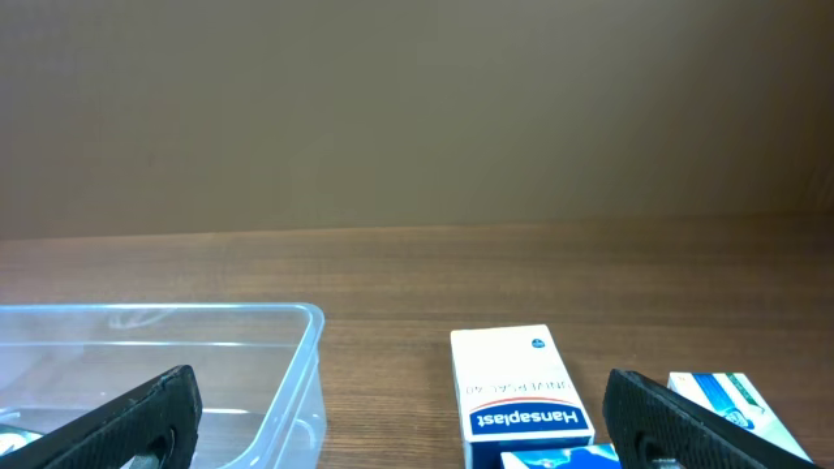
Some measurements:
claw alignment to the box seen at (519, 404) ... 70 millimeters to the right, 148 millimeters down
remaining TCP advance to the box seen at (519, 404) ... 136 millimeters
